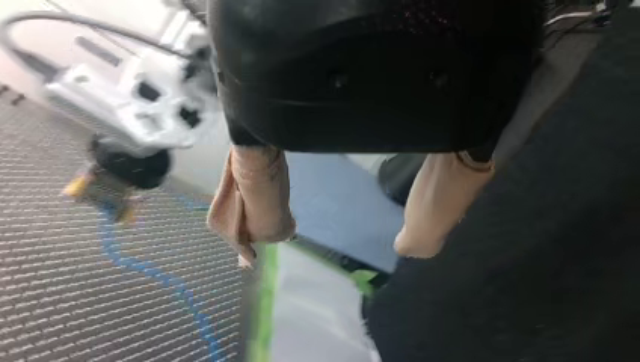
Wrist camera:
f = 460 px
Need to know the nearer one: the point at (474, 249) or the point at (234, 331). -> The point at (234, 331).
How far apart are the point at (234, 331) and the point at (400, 169) in real space, point to point, in m? -> About 0.938 meters.
Tell me how far into the scene the point at (400, 169) sits, measured from the camera. Give it in m. -> About 1.532 meters.
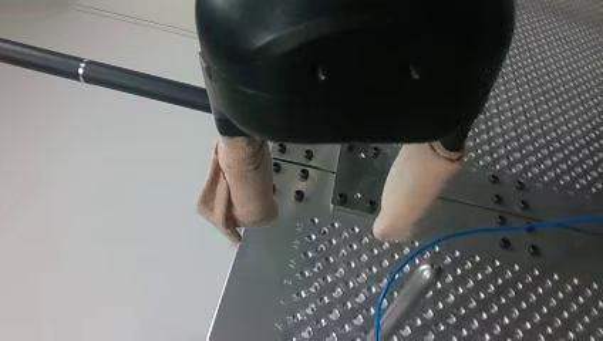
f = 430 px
Need to know the nearer one: the point at (90, 299) or the point at (117, 164). -> The point at (90, 299).
How far apart are the point at (572, 276) and the point at (265, 314) in real space, point to point, in m? -> About 0.305 meters.
Tell me how far into the scene the point at (572, 276) sits, measured from the camera. Give it in m. -> About 0.426 meters.
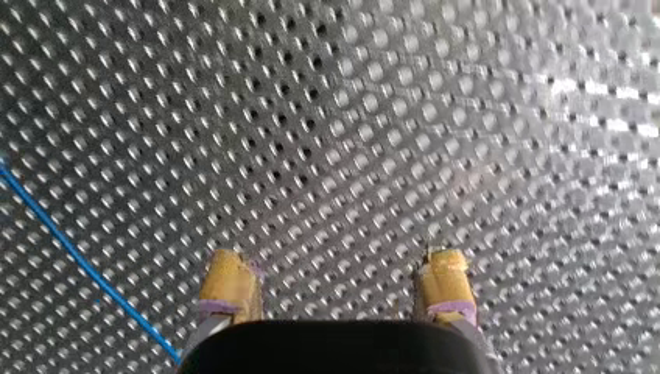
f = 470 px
Need to know the nearer one: the point at (509, 150) or the point at (154, 314). -> The point at (509, 150).
How far apart are the point at (302, 161) and the point at (56, 209) in real space, point to point, in m? -> About 0.190 meters.
Tell me how far into the scene the point at (402, 250) sits, measured from the camera. Give it in m. -> About 0.340 meters.
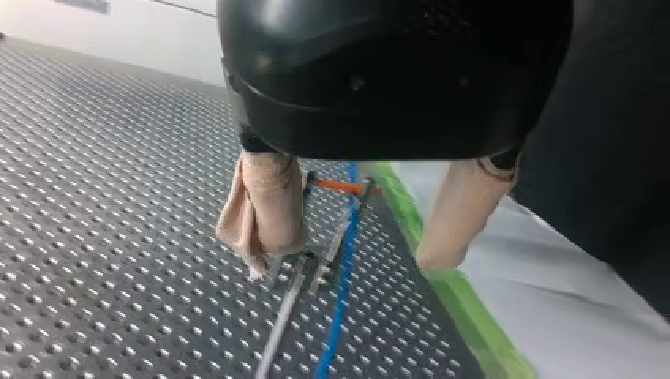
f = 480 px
Need to know the nearer one: the point at (212, 338) or the point at (182, 56). -> The point at (212, 338).
How far apart are the point at (560, 294) and the point at (624, 286) in real space, point to point, in m? -> About 0.162 meters.
Tell me how far into the scene the point at (624, 286) sits, measured from the camera. Give it in m. -> About 0.648 meters.
